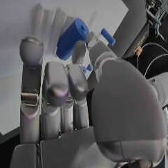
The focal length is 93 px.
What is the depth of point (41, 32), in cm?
12.6
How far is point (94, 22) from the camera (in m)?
0.20
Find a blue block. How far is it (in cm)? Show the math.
Position in the image: (73, 39)
Edge pixels: (57, 55), (85, 24)
Span in the image = √((85 - 57)² + (55 - 24)²) = 42 px
Real span ≈ 6.3 cm
Distance from the camera = focal length · real span / span in the image = 93 · 6.3 / 42 = 13.9 cm
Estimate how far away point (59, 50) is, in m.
0.15
